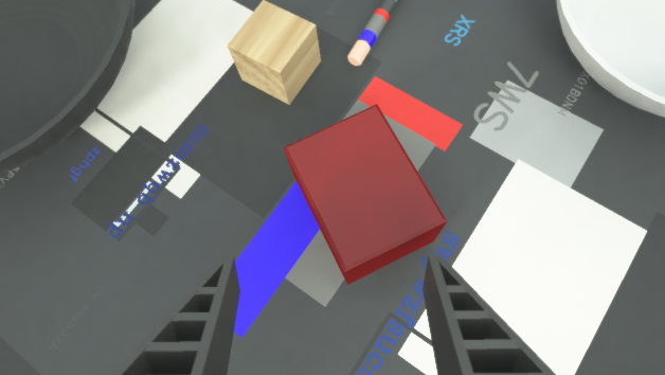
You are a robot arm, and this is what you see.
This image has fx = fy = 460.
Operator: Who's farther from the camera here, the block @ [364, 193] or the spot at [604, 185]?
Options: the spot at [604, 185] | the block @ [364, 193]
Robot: the spot at [604, 185]
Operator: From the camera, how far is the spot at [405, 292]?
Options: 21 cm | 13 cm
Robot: 21 cm
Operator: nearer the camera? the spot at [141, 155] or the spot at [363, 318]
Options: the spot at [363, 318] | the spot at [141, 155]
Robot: the spot at [363, 318]
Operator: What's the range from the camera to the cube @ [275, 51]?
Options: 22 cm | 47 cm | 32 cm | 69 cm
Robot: 22 cm
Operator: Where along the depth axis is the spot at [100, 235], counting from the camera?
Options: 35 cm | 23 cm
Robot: 23 cm
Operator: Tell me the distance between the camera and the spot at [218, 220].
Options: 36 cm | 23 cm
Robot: 23 cm
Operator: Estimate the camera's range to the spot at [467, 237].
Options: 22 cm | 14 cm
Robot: 22 cm
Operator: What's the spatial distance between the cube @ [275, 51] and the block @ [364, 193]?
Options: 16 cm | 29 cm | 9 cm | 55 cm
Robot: 9 cm
